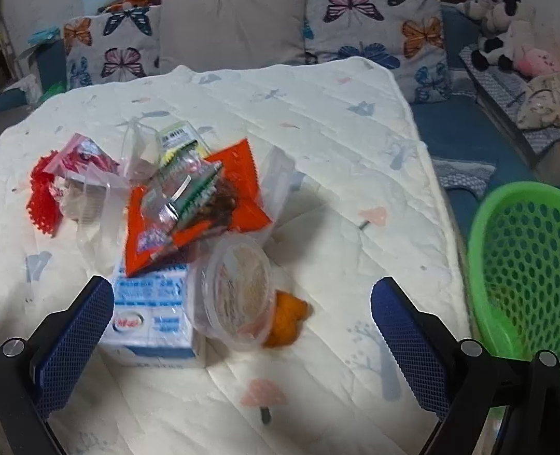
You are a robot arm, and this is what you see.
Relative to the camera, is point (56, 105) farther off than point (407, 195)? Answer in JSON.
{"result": true}

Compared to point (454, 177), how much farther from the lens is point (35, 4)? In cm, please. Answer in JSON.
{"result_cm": 28.4}

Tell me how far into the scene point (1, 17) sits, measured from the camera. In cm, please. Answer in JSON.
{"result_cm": 104.0}

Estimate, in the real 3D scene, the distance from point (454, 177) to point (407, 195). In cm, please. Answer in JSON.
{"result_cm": 56.5}

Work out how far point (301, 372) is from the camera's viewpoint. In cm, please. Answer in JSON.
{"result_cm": 19.8}

